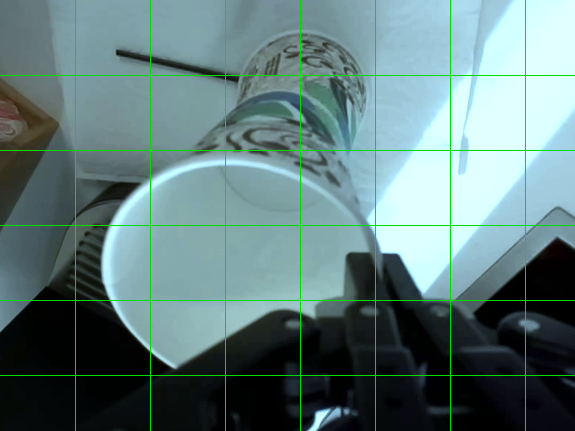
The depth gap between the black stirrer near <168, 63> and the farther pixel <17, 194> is 6.4 centimeters.
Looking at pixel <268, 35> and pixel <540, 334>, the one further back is pixel <268, 35>.
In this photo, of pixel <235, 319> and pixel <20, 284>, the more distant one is pixel <20, 284>.
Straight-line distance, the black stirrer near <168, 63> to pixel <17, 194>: 17.6 centimeters.
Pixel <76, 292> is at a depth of 42.1 centimeters.
